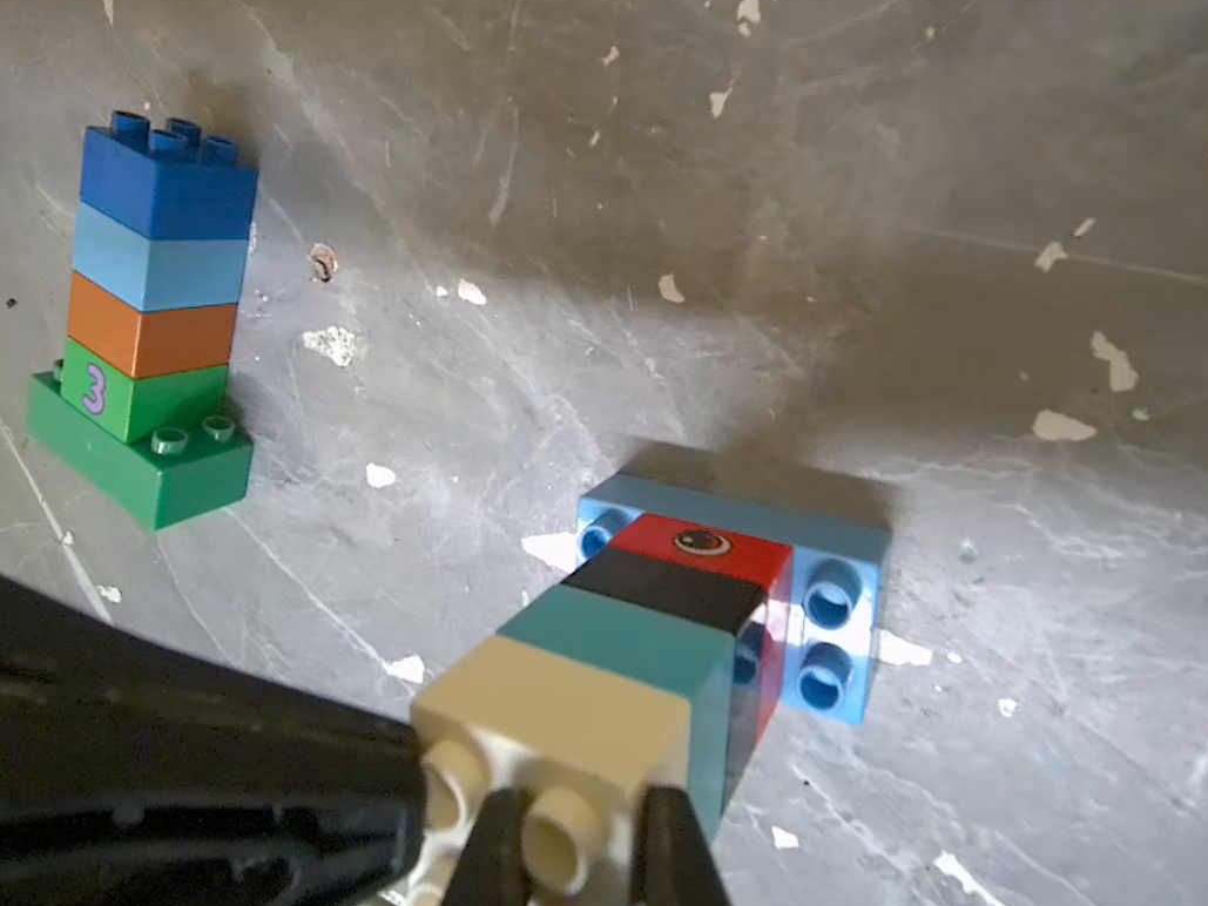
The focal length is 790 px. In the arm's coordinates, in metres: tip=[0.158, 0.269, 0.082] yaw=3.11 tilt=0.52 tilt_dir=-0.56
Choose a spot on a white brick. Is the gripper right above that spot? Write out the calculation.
White brick: at (553, 731)
Going straight down, the gripper lands at: (574, 832)
Offset right in the image ≈ -0.001 m
Offset up in the image ≈ 0.016 m
Image right, in the arm's axes = (cos(yaw), sin(yaw)) = (cos(3.11), sin(3.11)) = (-1.000, 0.032)
Image up, in the arm's axes = (-sin(yaw), cos(yaw)) = (-0.032, -1.000)
Move = offset right * image right + offset up * image up = -0.001 * (-1.000, 0.032) + 0.016 * (-0.032, -1.000) = (0.000, -0.016) m
Goal = tip + move = (0.158, 0.269) + (0.000, -0.016) = (0.158, 0.253) m
Distance to move = sqrt(0.000^2 + (-0.016)^2) = 0.016 m
Lined up (within 0.02 m)? 0.016 < 0.02, so yes
